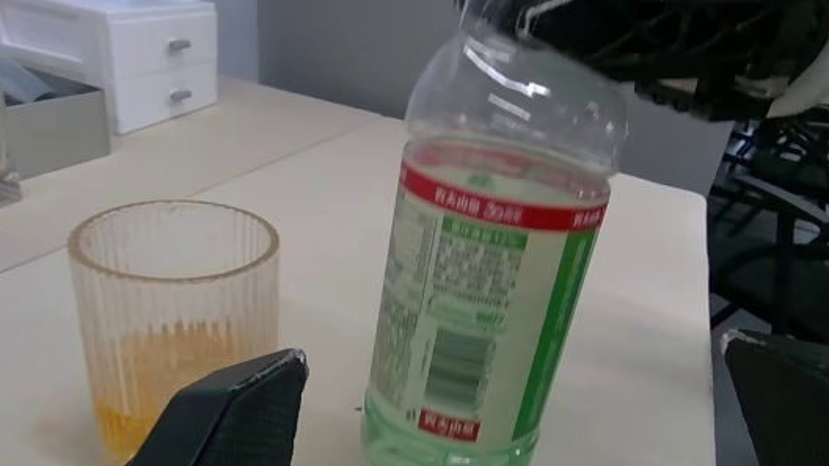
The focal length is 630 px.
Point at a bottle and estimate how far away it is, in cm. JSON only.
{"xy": [515, 127], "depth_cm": 16.3}
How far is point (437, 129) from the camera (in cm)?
16.9
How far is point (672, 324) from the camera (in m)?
0.42
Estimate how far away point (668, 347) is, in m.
0.39
